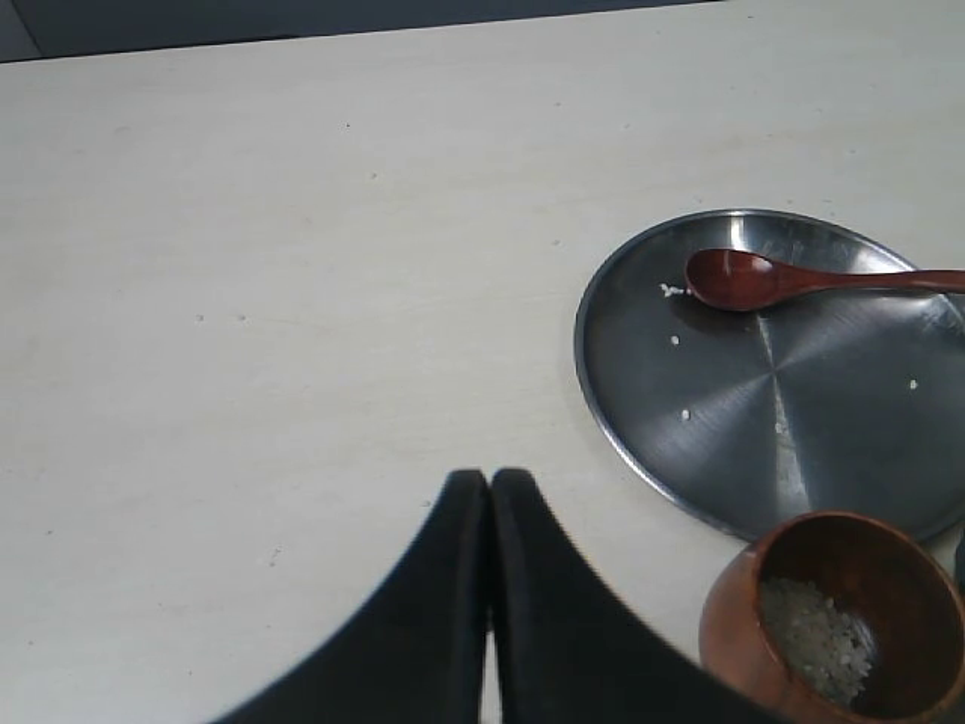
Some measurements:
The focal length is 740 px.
Estimate depth: the reddish wooden spoon. I need it in cm. Leave out the unit. 40.3
In which lateral direction, left or right, does the reddish wooden spoon sit relative to the gripper? right
